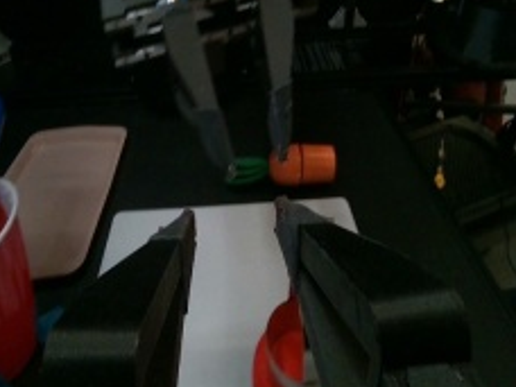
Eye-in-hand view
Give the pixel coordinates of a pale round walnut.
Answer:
not in view
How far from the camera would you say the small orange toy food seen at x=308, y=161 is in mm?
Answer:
399 mm
